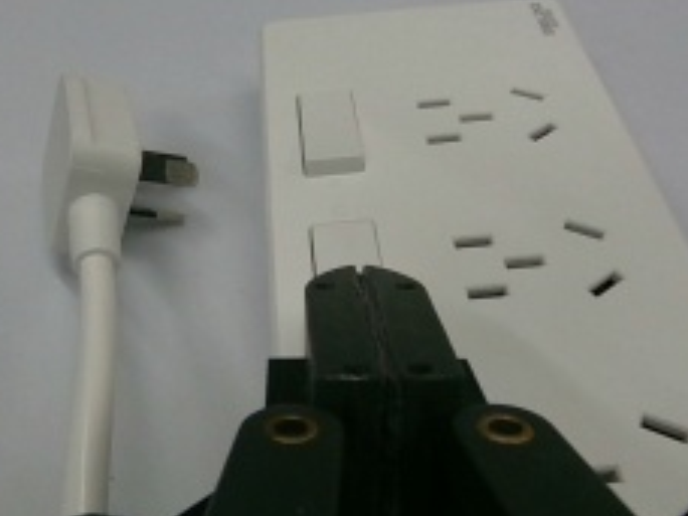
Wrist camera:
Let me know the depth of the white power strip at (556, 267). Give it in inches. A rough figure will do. It's about 5 in away.
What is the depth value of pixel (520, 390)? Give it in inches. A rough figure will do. Estimated at 5 in.
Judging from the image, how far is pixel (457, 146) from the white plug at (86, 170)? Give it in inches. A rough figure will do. That's roughly 3 in.
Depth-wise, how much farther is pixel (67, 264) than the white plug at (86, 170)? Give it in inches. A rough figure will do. My estimate is 1 in.
